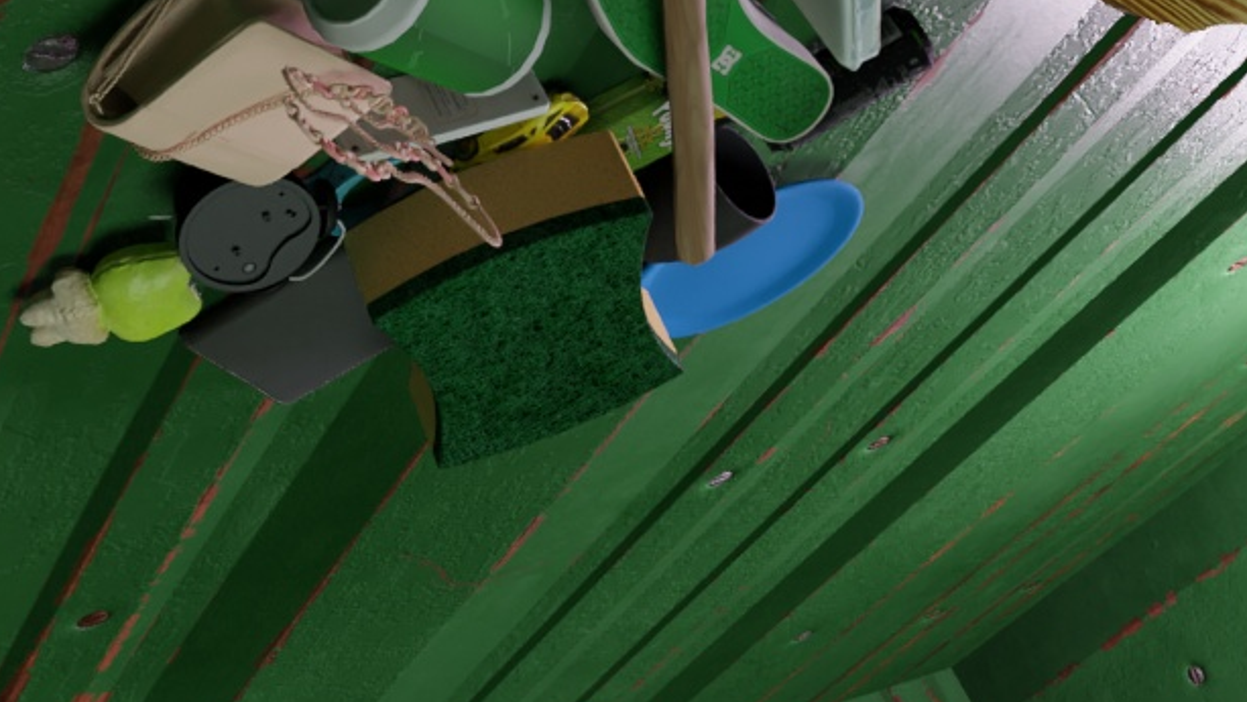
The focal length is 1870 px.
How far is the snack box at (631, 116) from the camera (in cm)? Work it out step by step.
Edges: (634, 76), (633, 171)
Physical size ≈ 6.7 cm
Size in the image = sqrt((634 - 633)^2 + (171 - 76)^2) = 95 px
Distance from the camera = focal length * physical size / size in the image = 1870 * 6.7 / 95 = 131.9 cm
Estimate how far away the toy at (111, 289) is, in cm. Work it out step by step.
Edges: (28, 333), (192, 275)
Physical size ≈ 11.1 cm
Size in the image = sqrt((192 - 28)^2 + (333 - 275)^2) = 174 px
Distance from the camera = focal length * physical size / size in the image = 1870 * 11.1 / 174 = 119.3 cm
